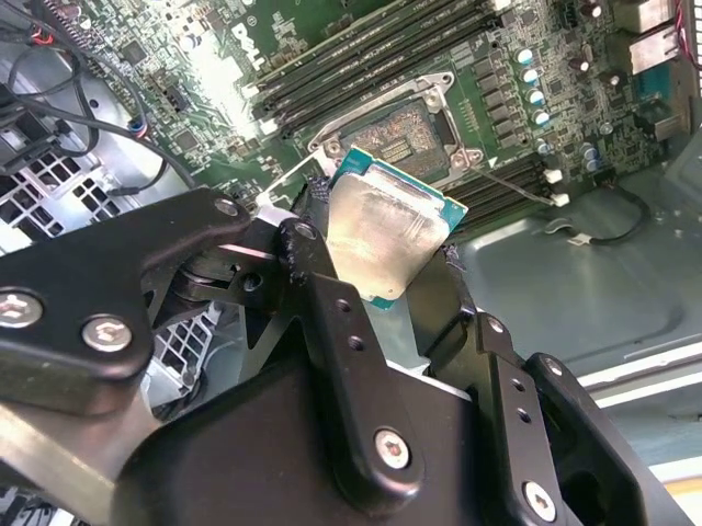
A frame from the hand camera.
Figure out whether point <388, 69> or the cpu at pixel <389, 231> is nearer the camera. Answer: the cpu at pixel <389, 231>
What is the depth value of point <394, 20>? In cm, please. Answer: ~24.7 centimeters
Guess how far point <113, 26> is from the lens. In cm, please. Answer: ~25.2 centimeters
Does point <169, 23> lie farther from the camera than point <114, 290>? Answer: yes
If I drew a straight line from the cpu at pixel <389, 231> to point <388, 69>, how long would it be? In cm, please. Answer: ~15.8 centimeters
What depth does the camera see point <224, 150> at? In cm, please. Answer: ~29.6 centimeters
Could you check if point <660, 499> is closer to the camera than 20 centimeters? Answer: yes
